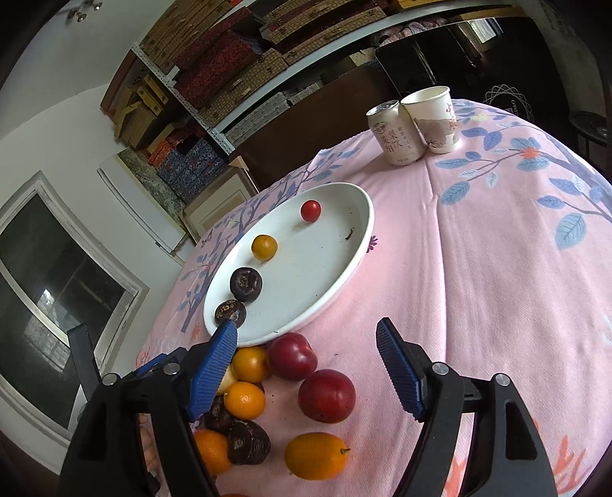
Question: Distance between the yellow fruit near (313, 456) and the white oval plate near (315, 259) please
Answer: 206 millimetres.

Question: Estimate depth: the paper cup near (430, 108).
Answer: 214 millimetres.

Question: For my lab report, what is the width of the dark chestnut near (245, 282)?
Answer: 42 millimetres.

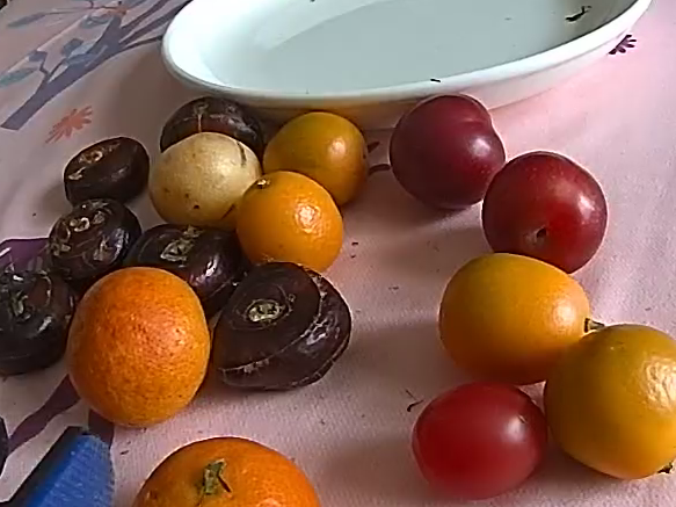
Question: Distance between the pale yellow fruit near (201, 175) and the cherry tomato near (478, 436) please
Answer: 142 millimetres.

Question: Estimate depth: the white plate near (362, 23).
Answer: 396 millimetres.

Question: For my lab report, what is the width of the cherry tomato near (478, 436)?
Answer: 31 millimetres.

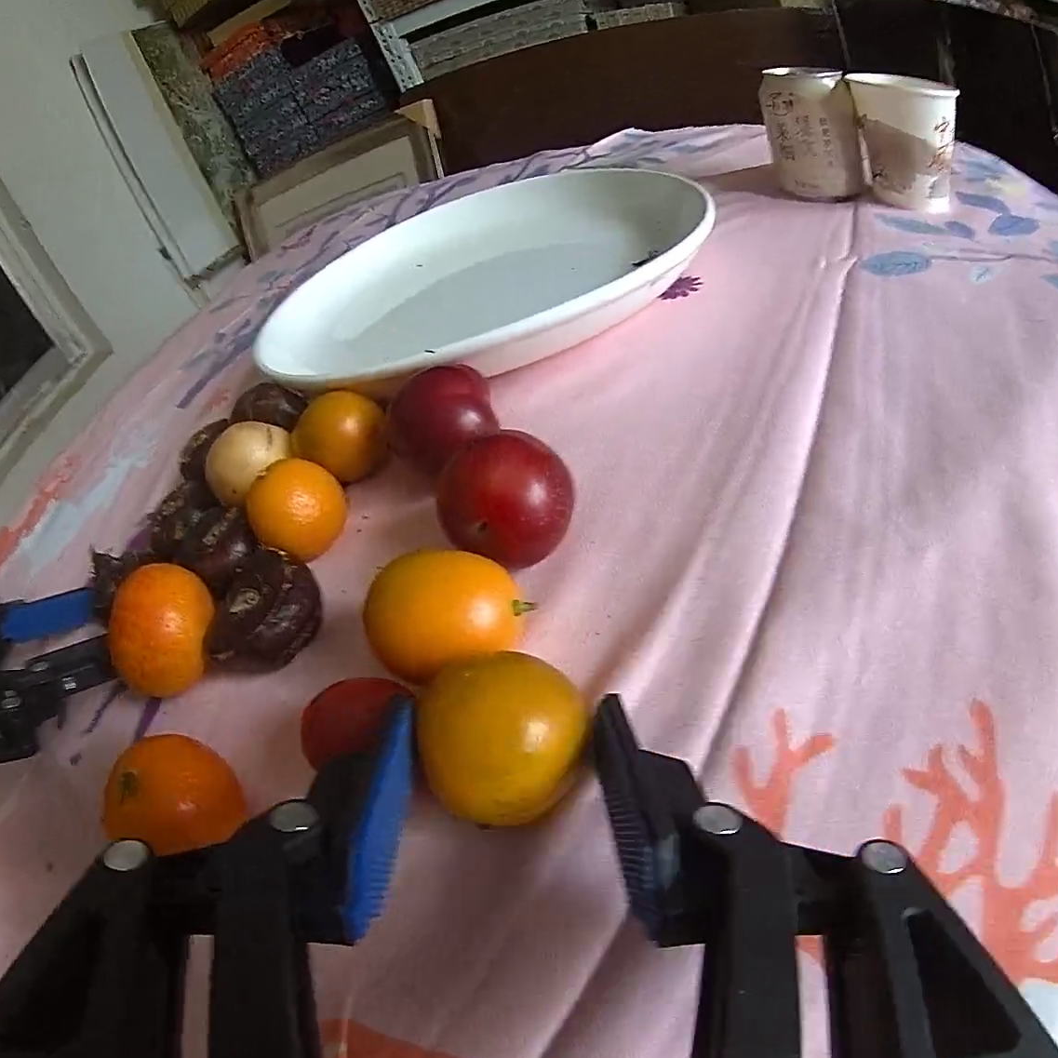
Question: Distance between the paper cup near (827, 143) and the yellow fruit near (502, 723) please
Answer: 371 millimetres.

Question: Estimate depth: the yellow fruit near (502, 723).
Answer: 105 millimetres.

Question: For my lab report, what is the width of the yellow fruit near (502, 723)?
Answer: 34 millimetres.

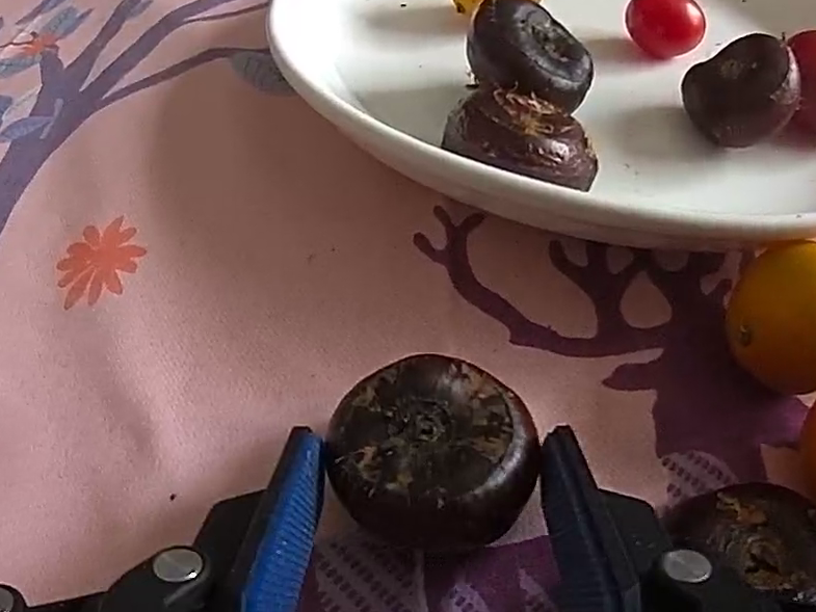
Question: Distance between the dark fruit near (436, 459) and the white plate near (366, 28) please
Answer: 190 millimetres.

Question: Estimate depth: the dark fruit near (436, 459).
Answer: 111 millimetres.

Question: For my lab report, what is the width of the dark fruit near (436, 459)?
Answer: 39 millimetres.

